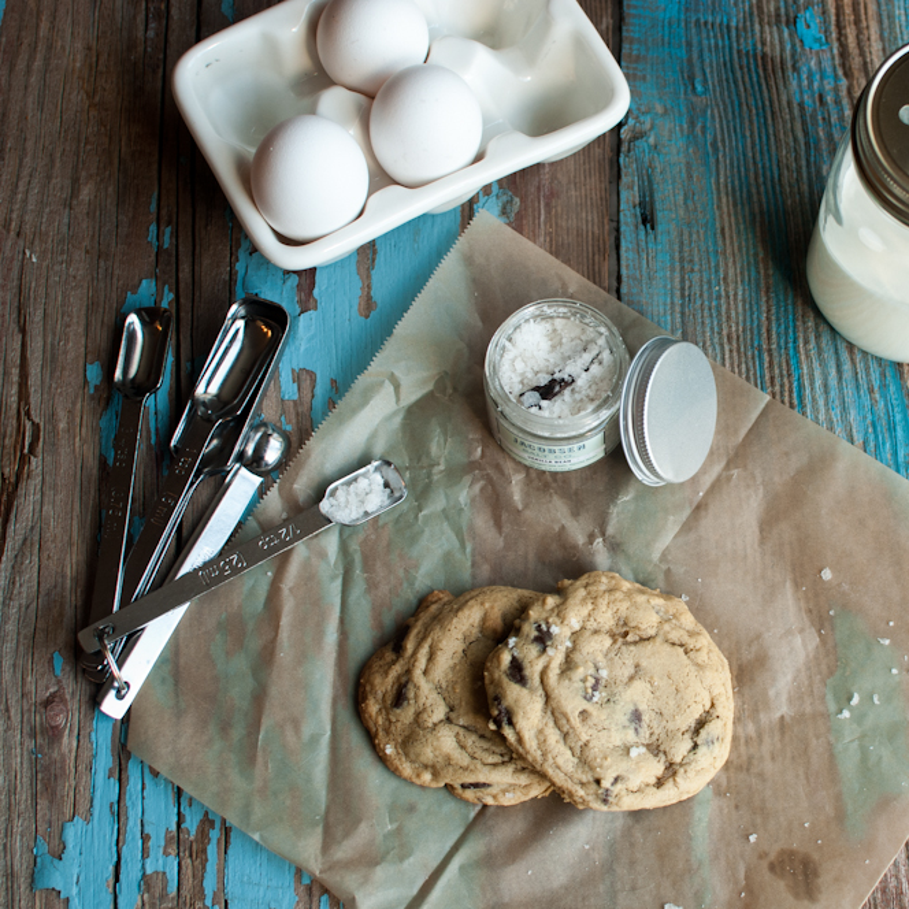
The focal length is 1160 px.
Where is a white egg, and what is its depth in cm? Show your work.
Pixel: (308, 177)
Edges: (308, 114), (310, 238)
Apparent span = √((310 - 308)² + (238 - 114)²) = 124 px
Physical span ≈ 4.3 cm
Distance = focal length · physical span / apparent span = 1160 · 4.3 / 124 = 40.2 cm
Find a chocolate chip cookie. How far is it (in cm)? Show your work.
Pixel: (613, 696)
Edges: (515, 630), (720, 764)
Apparent span = √((720 - 515)² + (764 - 630)²) = 245 px
Physical span ≈ 8.5 cm
Distance = focal length · physical span / apparent span = 1160 · 8.5 / 245 = 40.2 cm
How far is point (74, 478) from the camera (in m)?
0.447
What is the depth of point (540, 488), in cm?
44.5
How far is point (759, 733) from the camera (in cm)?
42.9
